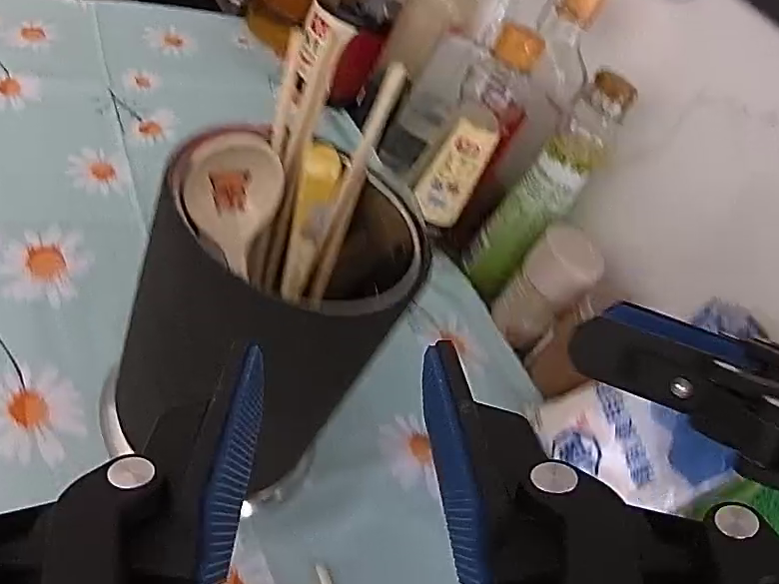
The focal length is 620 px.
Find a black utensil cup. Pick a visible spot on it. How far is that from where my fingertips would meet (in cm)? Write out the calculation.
Where the fingertips would meet: at (346, 368), depth ≈ 13.1 cm
Black utensil cup: at (196, 307), depth ≈ 20.4 cm
Forward = object depth − fingertip depth = 20.4 − 13.1 = 7.3 cm
Right of the fingertips ≈ -5.1 cm
Down from the fingertips ≈ -0.1 cm
Distance = √(forward² + right² + down²) = √(7.3² + (-5.1)² + (-0.1)²) = 8.9 cm
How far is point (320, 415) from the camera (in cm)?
25.1
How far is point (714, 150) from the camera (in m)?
0.382
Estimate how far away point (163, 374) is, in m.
0.234
